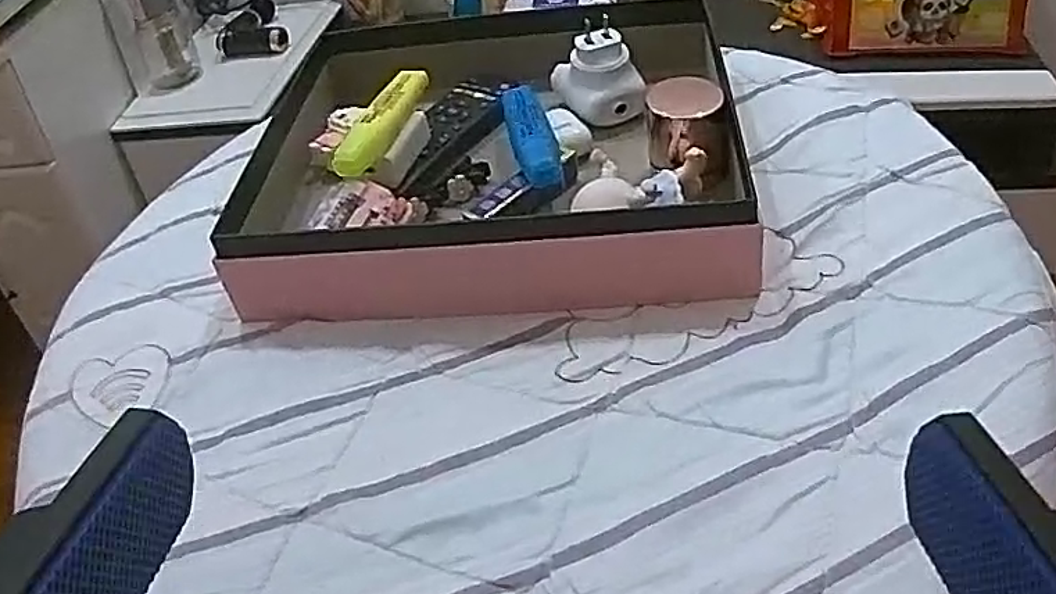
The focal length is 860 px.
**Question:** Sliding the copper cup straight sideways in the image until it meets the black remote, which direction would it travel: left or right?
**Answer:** left

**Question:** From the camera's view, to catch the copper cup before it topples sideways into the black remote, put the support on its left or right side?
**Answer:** left

